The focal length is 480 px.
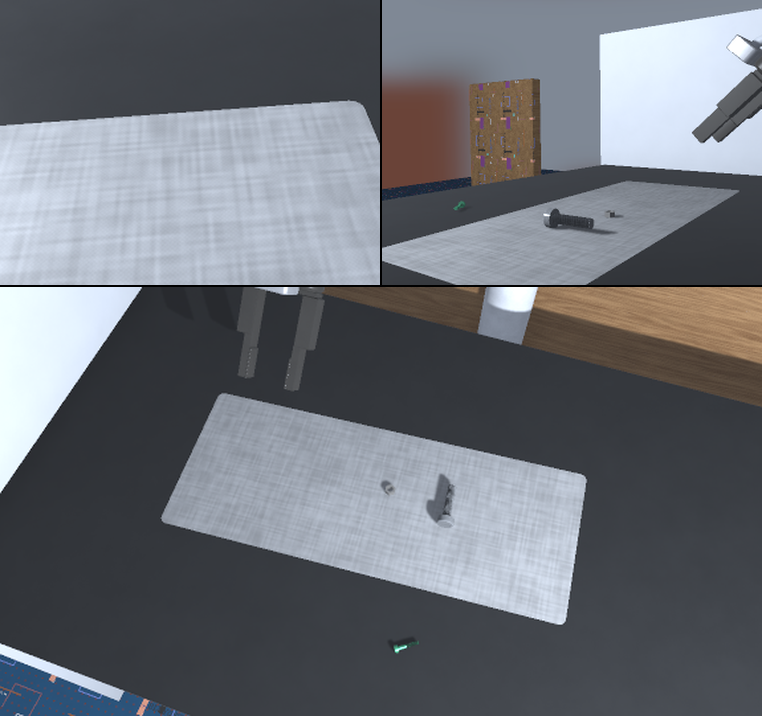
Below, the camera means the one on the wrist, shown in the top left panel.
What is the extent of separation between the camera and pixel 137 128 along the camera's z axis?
1.025 ft

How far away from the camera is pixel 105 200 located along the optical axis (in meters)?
0.272

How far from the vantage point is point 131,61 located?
366 mm

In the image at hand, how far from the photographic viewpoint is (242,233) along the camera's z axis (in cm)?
24.8

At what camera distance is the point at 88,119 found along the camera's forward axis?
322 millimetres

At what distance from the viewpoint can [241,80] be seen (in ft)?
1.119

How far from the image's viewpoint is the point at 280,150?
0.945ft

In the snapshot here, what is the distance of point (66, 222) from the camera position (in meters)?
0.264
